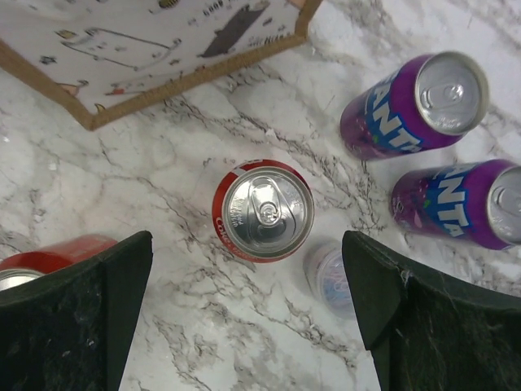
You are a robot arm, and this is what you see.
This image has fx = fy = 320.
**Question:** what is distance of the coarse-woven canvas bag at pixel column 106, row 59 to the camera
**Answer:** Estimated at 19.7 cm.

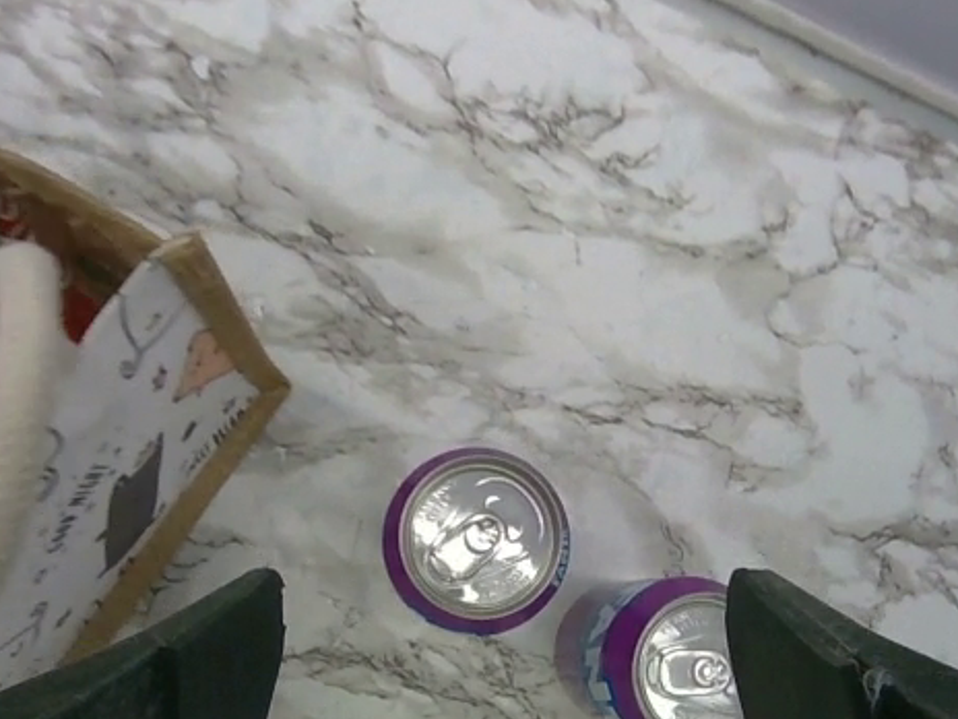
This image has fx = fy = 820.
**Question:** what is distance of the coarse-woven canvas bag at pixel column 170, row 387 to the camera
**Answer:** Estimated at 27.8 cm.

